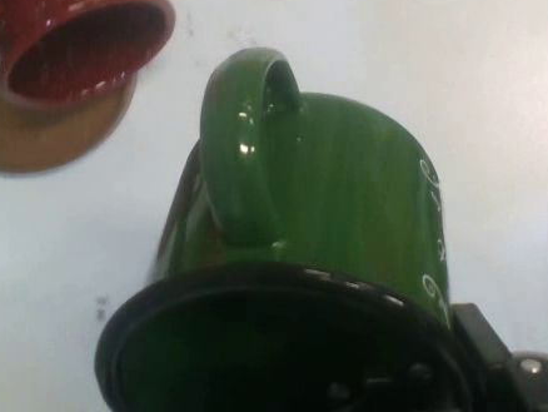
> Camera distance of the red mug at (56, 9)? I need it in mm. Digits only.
358
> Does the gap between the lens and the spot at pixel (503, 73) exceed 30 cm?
yes
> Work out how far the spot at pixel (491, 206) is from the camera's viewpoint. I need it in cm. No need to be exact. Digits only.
47
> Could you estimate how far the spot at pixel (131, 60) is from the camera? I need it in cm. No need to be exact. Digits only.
44
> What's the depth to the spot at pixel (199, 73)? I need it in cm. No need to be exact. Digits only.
49
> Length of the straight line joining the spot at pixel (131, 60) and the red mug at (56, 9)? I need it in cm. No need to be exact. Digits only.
9
